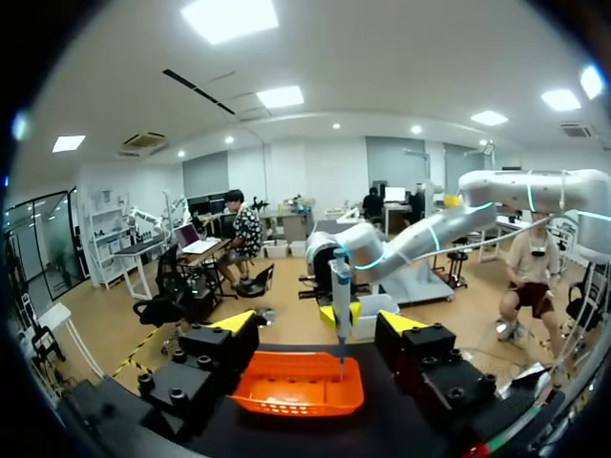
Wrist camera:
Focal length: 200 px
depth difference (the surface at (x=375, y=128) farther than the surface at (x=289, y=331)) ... 7.2 ft.
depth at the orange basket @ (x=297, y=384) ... 1.4 ft.
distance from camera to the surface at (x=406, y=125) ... 11.5 ft.
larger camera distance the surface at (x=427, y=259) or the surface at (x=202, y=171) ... The surface at (x=202, y=171).
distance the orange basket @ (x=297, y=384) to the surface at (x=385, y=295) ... 4.5 ft.
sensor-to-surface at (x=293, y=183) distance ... 16.0 ft.
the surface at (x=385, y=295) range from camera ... 5.3 ft.
